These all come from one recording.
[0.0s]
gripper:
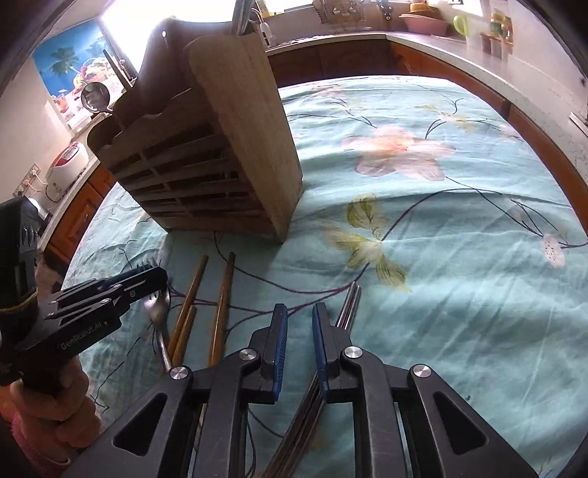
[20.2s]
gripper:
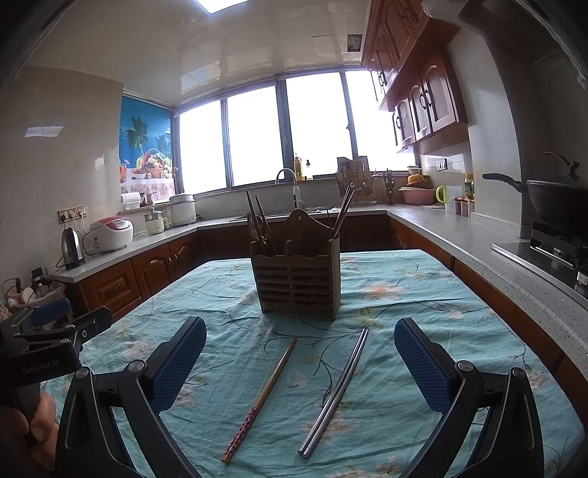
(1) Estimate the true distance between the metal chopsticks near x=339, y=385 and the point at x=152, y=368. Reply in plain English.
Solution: Taking depth into account, the metal chopsticks near x=339, y=385 and the point at x=152, y=368 are 8.4 inches apart.
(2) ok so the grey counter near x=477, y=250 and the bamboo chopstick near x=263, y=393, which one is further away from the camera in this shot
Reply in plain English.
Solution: Of the grey counter near x=477, y=250 and the bamboo chopstick near x=263, y=393, the more remote from the camera is the grey counter.
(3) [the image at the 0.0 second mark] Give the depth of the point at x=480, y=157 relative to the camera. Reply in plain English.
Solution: Relative to the camera, the point at x=480, y=157 sits at a depth of 5.7 inches.
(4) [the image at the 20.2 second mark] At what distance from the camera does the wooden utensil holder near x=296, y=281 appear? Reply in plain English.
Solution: The depth of the wooden utensil holder near x=296, y=281 is 14.2 inches.
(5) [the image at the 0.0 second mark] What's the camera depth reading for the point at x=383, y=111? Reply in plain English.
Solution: The distance from the camera to the point at x=383, y=111 is 8.6 inches.
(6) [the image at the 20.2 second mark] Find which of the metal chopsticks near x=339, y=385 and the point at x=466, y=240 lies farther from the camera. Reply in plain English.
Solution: Comparing how far the metal chopsticks near x=339, y=385 and the point at x=466, y=240 are from the camera, the farther is the point at x=466, y=240.
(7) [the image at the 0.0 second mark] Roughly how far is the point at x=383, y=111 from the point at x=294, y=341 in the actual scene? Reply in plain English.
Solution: The vector from the point at x=383, y=111 to the point at x=294, y=341 has a length of 10.2 inches.
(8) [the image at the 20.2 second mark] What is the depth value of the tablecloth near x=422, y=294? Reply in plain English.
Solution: From the lens, the tablecloth near x=422, y=294 is about 15.0 inches away.
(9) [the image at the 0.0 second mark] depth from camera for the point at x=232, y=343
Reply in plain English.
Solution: The distance between the lens and the point at x=232, y=343 is 4.8 inches.
